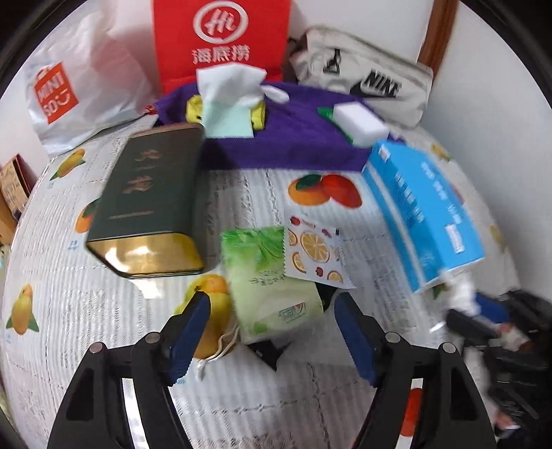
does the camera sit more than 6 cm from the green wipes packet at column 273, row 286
yes
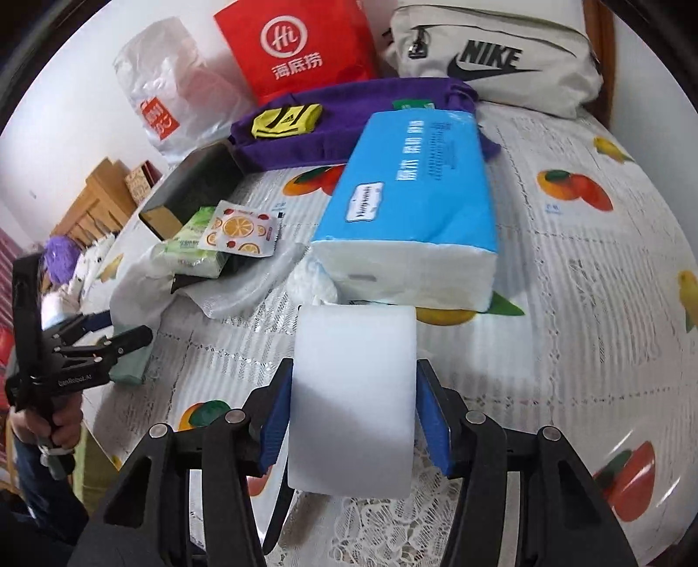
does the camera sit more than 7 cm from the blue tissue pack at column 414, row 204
yes
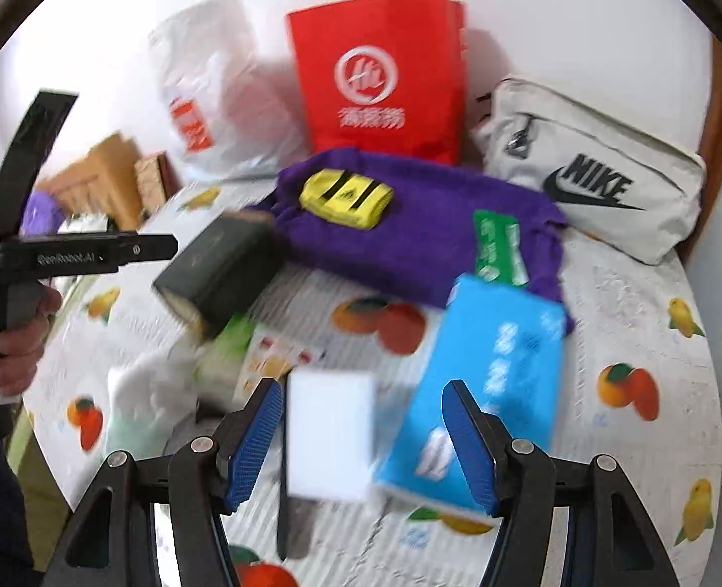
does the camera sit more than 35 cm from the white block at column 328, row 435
no
